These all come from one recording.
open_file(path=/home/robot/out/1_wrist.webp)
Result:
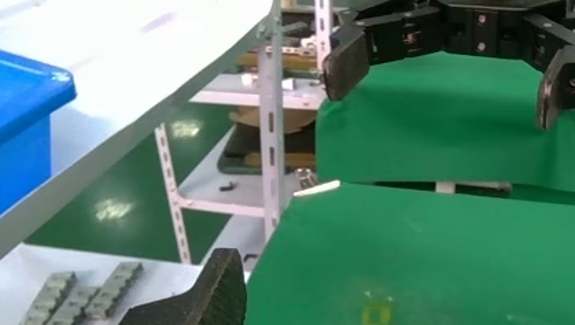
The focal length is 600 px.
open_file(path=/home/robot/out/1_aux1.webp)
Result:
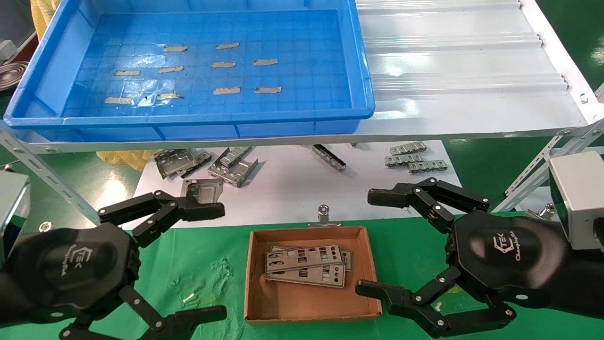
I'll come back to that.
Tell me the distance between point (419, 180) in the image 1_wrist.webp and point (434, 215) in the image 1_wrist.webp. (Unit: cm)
~65.5 cm
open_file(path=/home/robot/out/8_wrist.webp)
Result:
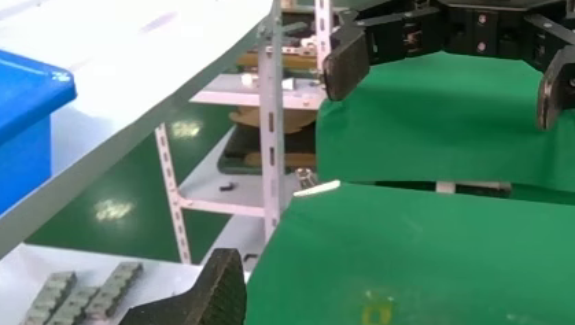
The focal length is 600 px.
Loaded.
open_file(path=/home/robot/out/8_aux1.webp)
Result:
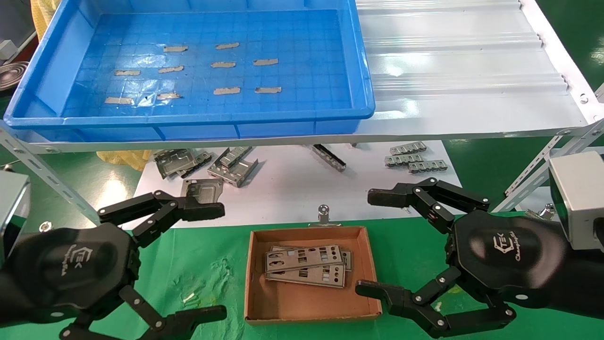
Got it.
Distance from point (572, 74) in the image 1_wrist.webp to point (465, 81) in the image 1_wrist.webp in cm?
~115.0 cm
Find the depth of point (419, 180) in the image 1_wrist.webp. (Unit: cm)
~148.5 cm
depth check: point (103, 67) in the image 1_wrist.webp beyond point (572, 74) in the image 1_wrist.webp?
Yes
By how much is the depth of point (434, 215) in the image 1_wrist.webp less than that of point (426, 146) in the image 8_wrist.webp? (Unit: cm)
58.9 cm
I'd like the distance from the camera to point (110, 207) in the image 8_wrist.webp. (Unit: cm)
~261.9 cm
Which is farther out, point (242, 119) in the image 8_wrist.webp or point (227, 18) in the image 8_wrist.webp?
Point (242, 119) in the image 8_wrist.webp
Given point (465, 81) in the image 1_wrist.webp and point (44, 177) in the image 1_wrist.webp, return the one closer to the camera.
Point (44, 177) in the image 1_wrist.webp
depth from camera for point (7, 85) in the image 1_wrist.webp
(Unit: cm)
~38.7 cm
